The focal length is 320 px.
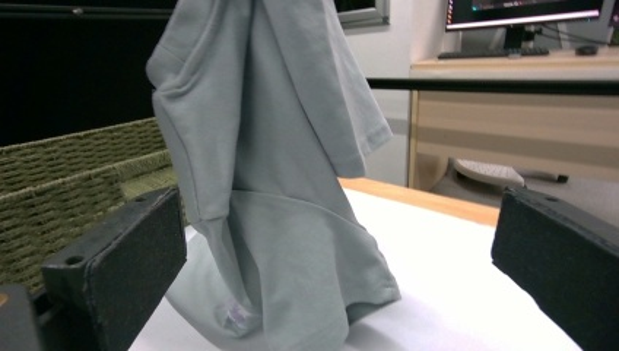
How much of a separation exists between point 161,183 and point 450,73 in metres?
1.22

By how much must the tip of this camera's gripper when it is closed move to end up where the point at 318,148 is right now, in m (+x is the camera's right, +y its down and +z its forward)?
(-0.002, -0.025, 0.103)

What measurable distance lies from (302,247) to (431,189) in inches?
67.60

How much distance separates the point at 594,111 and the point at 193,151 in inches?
53.63

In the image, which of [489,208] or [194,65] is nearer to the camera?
[194,65]

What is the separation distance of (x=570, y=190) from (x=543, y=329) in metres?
1.80

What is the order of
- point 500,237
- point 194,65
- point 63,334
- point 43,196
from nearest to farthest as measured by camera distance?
point 63,334, point 500,237, point 194,65, point 43,196

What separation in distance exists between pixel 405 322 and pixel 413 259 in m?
0.09

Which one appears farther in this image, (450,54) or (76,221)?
(450,54)

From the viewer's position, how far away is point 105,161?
0.59 m

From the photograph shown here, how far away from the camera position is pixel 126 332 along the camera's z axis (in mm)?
66

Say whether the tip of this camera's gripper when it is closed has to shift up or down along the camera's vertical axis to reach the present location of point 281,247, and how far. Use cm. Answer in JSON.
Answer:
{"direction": "down", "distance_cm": 4.5}

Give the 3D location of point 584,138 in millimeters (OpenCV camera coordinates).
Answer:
(964, -129, 1100)

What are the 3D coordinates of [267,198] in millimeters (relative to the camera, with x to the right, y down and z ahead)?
(-29, 16, 222)

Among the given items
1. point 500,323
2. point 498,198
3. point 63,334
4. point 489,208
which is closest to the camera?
point 63,334

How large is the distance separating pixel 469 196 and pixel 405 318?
158.9cm

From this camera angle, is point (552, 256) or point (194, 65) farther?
point (194, 65)

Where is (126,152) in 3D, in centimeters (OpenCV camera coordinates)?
(-35.3, -4.3, 61.1)

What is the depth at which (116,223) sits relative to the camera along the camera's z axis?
2.75 inches

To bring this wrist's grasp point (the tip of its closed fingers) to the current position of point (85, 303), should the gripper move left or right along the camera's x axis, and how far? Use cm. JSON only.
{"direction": "left", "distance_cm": 4.8}

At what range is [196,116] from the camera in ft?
0.59

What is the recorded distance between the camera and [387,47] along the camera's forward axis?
1.37m

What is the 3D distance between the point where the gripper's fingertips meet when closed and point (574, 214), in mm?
66

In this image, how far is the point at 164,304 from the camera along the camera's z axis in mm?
316

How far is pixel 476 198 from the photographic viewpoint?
165.9 cm

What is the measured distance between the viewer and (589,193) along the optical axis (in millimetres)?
1600

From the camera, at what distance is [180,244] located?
9.0 centimetres
